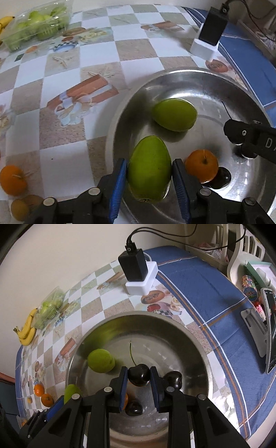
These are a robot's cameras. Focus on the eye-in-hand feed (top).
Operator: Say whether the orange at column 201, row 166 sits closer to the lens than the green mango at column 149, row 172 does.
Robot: No.
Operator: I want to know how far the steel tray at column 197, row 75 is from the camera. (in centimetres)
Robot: 20.5 centimetres or so.
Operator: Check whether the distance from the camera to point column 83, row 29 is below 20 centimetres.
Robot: No.
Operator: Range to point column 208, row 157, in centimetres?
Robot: Approximately 14.1 centimetres.
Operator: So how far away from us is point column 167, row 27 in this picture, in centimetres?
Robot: It's roughly 31.6 centimetres from the lens.
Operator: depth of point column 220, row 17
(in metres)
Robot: It's roughly 0.196 metres from the lens.
